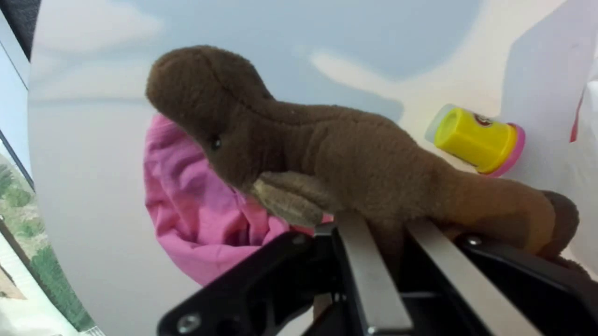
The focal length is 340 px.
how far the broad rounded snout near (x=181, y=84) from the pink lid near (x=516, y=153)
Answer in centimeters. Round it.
27 centimeters
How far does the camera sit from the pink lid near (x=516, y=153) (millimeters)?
281 millimeters
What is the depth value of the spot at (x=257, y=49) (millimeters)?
292 millimeters
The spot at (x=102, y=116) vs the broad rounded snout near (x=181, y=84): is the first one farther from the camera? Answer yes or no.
Yes
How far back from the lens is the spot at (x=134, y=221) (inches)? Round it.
15 inches
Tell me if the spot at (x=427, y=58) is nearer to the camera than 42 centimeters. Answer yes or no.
Yes
